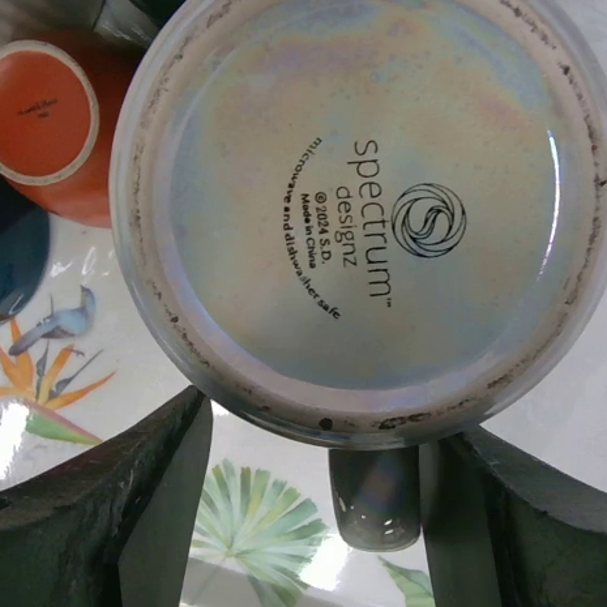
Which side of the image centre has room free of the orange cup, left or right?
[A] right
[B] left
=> [A]
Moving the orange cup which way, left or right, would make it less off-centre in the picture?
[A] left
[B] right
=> [B]
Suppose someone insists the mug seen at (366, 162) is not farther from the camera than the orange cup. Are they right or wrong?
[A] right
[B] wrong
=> [A]
